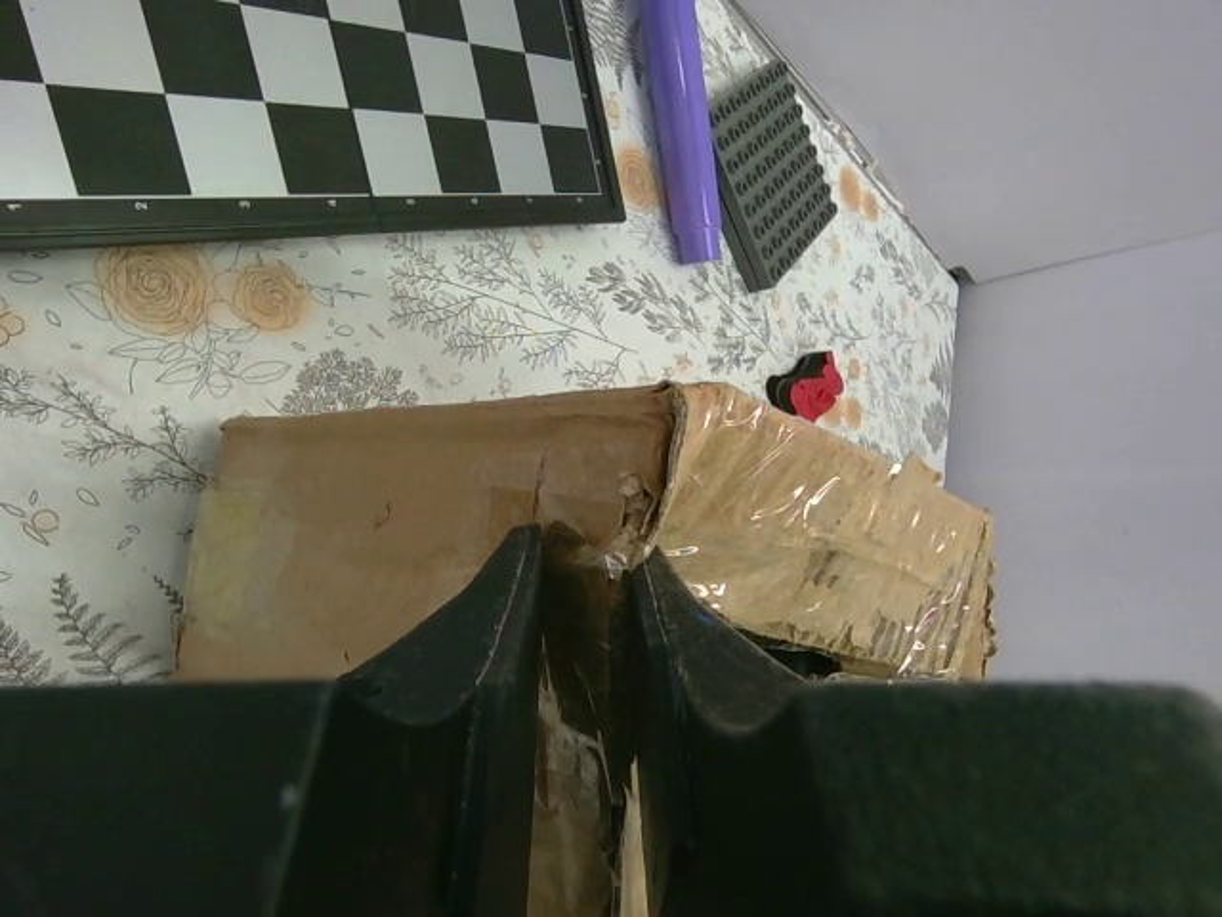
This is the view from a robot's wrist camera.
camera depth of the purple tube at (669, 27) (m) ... 0.446
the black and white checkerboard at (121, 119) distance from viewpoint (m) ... 0.249
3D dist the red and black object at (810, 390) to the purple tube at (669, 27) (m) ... 0.262
